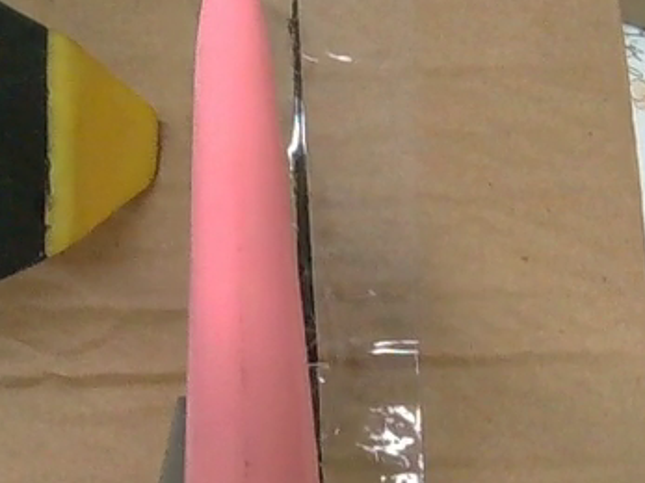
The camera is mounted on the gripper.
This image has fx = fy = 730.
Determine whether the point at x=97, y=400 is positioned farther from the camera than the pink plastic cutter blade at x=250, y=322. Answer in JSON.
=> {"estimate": true}
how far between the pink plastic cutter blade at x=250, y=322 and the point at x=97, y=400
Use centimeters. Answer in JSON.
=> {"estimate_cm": 8.0}
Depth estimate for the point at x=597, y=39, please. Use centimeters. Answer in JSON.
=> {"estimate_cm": 15.5}
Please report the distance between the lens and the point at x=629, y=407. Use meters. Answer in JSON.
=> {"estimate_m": 0.143}
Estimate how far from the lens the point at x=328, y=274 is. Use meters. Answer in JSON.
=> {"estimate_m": 0.142}
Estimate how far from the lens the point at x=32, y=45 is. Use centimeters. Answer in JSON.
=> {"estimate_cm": 10.7}
